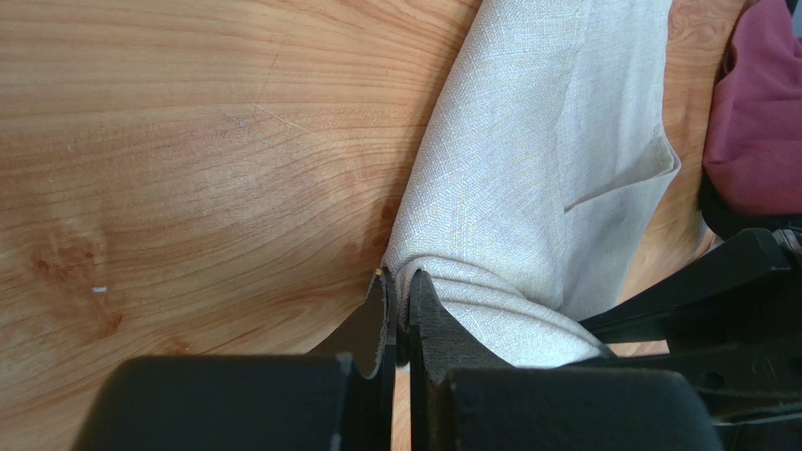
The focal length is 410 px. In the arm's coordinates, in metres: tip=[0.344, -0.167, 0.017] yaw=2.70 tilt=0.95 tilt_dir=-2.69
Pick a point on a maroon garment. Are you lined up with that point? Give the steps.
Maroon garment: pixel (753, 148)
Spot straight below the gripper: (386, 274)
Error right in the picture ≈ 0.440 m
Error up in the picture ≈ 0.054 m
Picture right, in the arm's axes = (cos(yaw), sin(yaw)) = (cos(2.70), sin(2.70)) = (-0.904, 0.427)
Picture up, in the arm's axes = (-sin(yaw), cos(yaw)) = (-0.427, -0.904)
Move = error right * picture right + error up * picture up = 0.440 * (-0.904, 0.427) + 0.054 * (-0.427, -0.904) = (-0.421, 0.139) m
Target = tip + move = (0.344, -0.167) + (-0.421, 0.139) = (-0.077, -0.028) m
Distance to move = sqrt((-0.421)^2 + 0.139^2) = 0.443 m
Lined up (within 0.02 m)? 0.443 >= 0.02, so no
